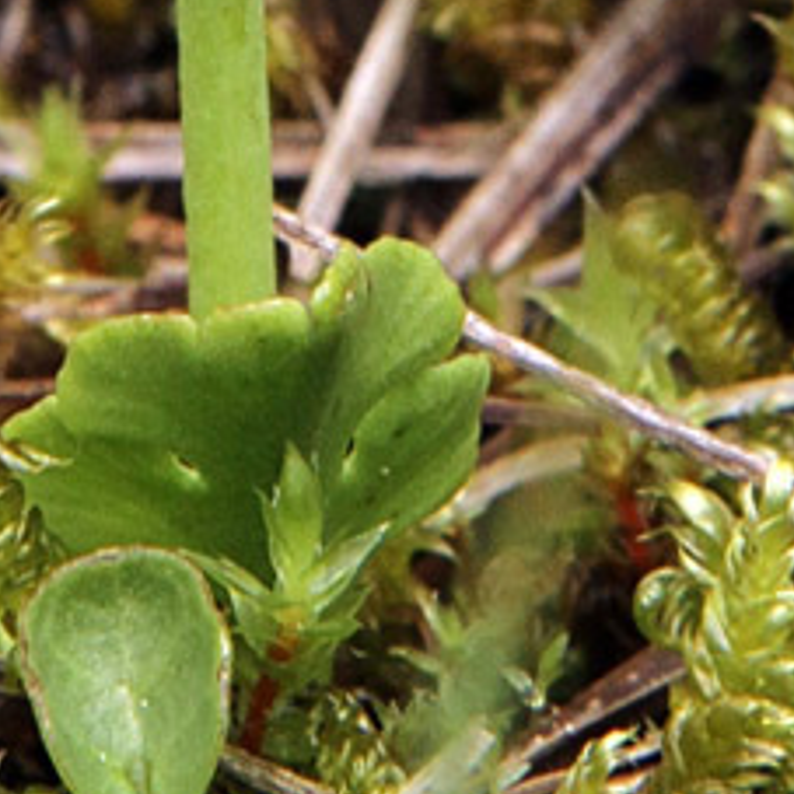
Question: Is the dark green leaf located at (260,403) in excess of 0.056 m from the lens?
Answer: yes

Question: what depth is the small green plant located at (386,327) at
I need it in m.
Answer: roughly 0.106 m

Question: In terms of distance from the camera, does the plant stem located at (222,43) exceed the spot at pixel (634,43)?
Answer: no

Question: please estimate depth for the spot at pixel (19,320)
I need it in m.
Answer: roughly 0.123 m

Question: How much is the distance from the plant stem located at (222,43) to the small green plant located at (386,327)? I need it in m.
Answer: roughly 0.008 m

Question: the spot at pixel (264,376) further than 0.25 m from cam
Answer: no

